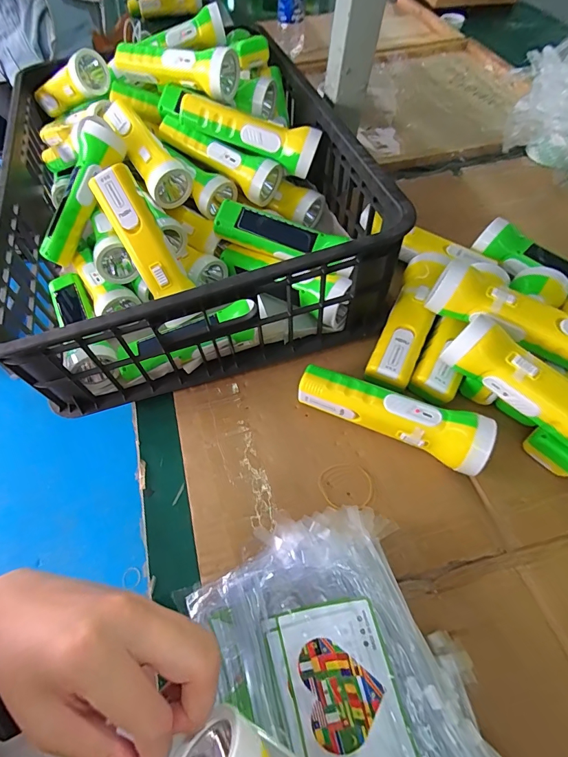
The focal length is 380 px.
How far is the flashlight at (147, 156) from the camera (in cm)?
49.6
